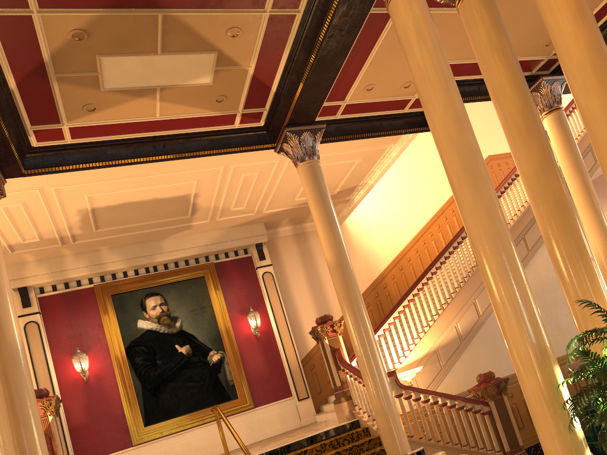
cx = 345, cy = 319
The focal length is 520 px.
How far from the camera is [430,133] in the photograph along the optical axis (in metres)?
15.2

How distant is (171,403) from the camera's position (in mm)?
10791

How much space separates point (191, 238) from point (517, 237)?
274 inches

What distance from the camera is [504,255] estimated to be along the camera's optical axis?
4.36 meters

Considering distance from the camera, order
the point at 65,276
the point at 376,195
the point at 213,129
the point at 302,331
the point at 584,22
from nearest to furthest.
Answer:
the point at 584,22 → the point at 213,129 → the point at 65,276 → the point at 302,331 → the point at 376,195

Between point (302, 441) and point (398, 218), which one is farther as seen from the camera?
point (398, 218)

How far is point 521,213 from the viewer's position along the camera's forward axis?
10.5 meters

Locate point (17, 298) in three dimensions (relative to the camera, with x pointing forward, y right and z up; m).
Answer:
(10.19, -6.46, 0.40)

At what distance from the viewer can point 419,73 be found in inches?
183

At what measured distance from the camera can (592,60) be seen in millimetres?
4088

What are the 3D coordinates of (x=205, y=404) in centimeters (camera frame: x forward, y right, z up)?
(1102, -294, -183)

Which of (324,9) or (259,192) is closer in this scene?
(324,9)

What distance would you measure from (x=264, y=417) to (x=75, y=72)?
7.65 metres

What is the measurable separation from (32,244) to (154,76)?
5105mm

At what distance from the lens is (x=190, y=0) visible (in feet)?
16.9

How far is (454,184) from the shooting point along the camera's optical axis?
456cm

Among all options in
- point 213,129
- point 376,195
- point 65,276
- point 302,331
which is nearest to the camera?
point 213,129

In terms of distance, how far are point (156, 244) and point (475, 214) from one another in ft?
27.7

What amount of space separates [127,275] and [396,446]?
288 inches

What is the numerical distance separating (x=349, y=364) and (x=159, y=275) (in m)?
5.50

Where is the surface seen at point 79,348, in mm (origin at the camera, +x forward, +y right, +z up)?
(10452, -5354, -584)

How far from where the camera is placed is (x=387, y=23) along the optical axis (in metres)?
6.42

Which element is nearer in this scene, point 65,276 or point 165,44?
point 165,44
